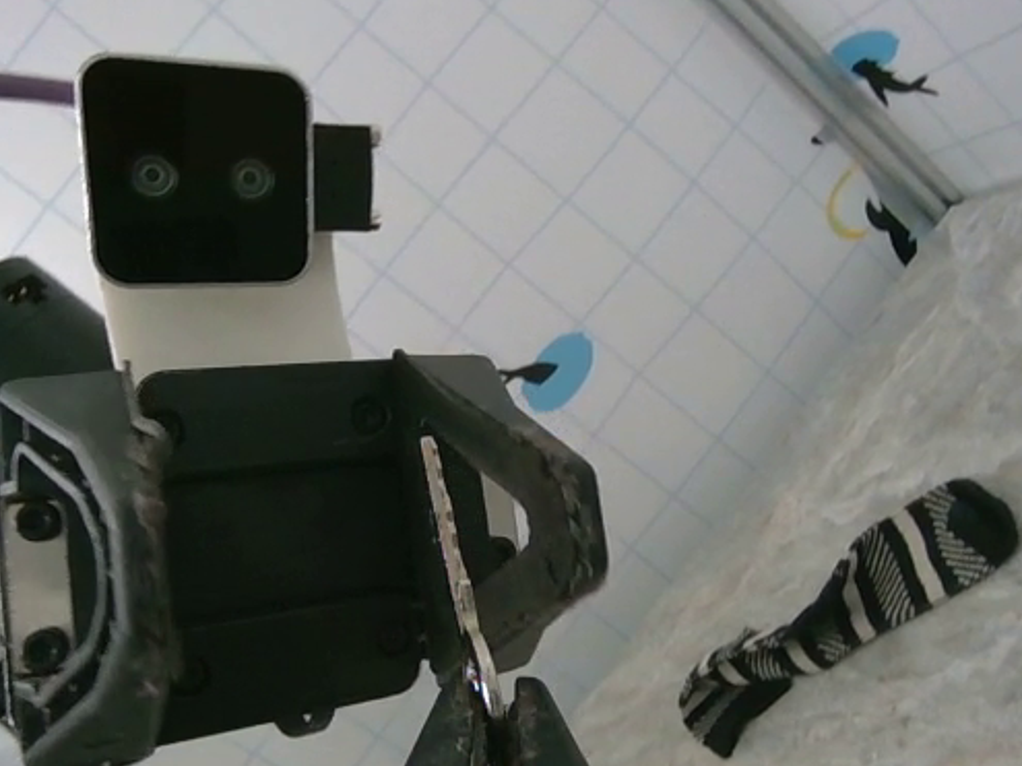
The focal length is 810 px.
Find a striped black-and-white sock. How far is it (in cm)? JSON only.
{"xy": [853, 597], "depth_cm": 51.4}
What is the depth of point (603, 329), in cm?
76.4
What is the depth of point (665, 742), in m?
0.593
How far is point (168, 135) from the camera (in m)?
0.155
